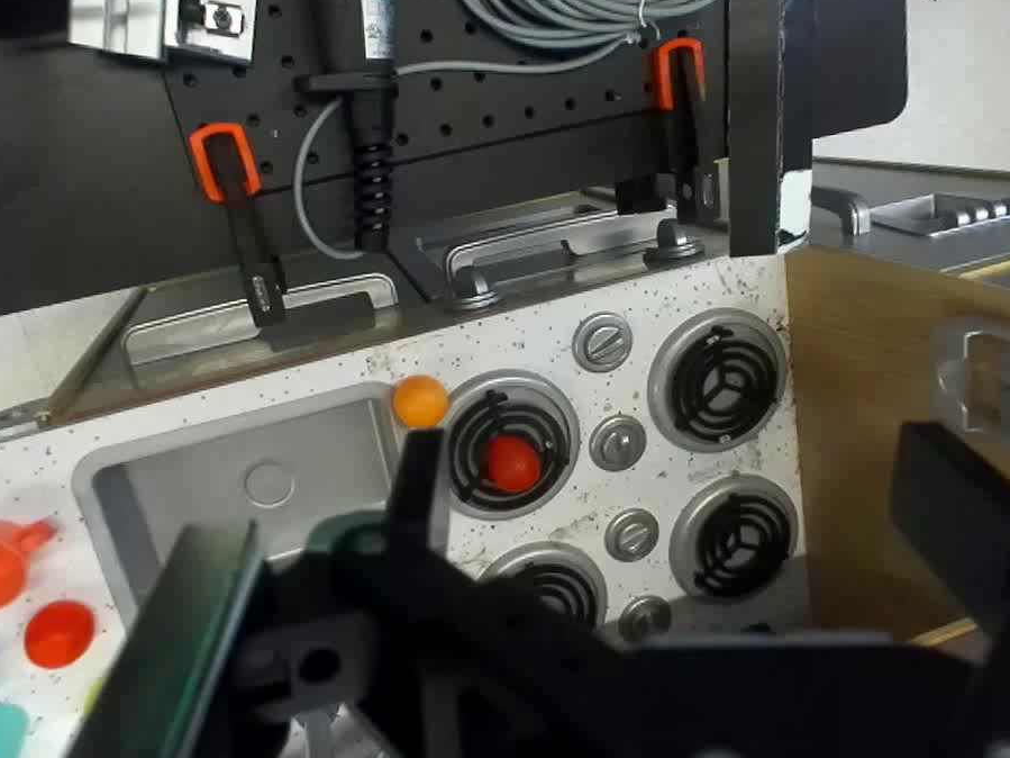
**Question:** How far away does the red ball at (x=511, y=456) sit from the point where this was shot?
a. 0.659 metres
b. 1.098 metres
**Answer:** a.

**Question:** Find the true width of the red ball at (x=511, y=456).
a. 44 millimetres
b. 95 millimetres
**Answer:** a.

